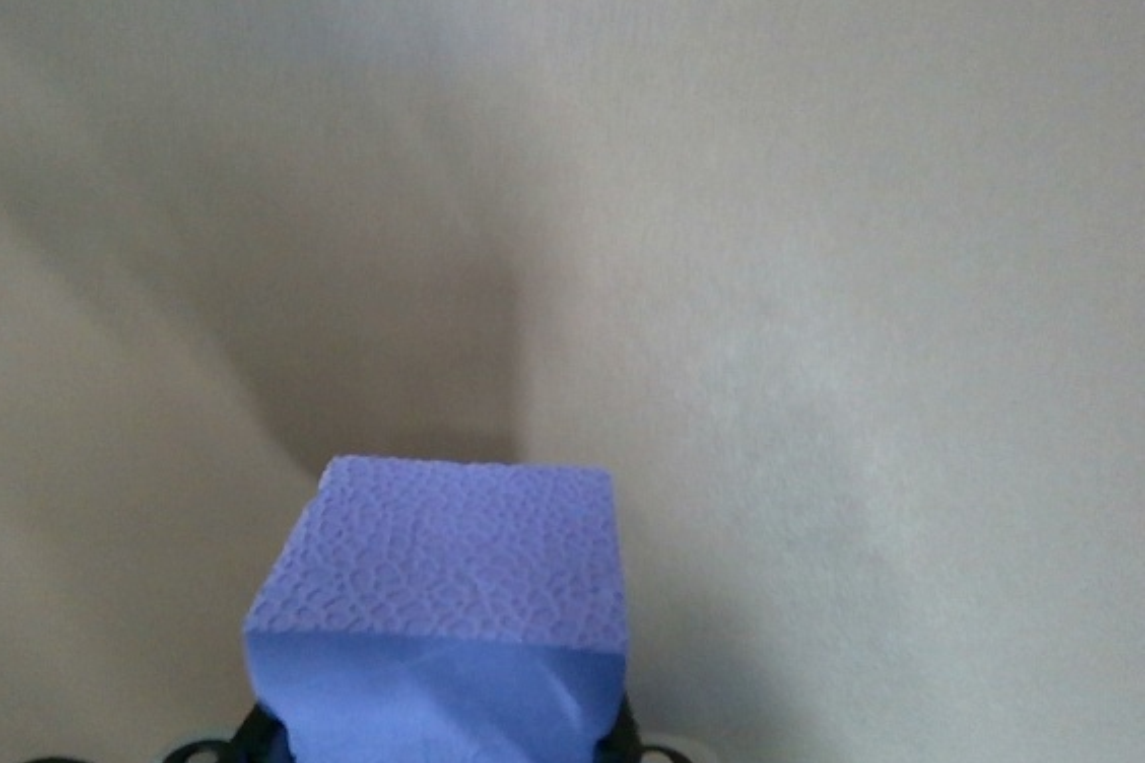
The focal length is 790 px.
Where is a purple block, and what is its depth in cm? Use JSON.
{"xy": [435, 630], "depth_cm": 11.7}
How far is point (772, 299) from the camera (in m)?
0.207
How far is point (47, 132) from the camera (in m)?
0.199
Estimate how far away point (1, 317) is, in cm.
22.0
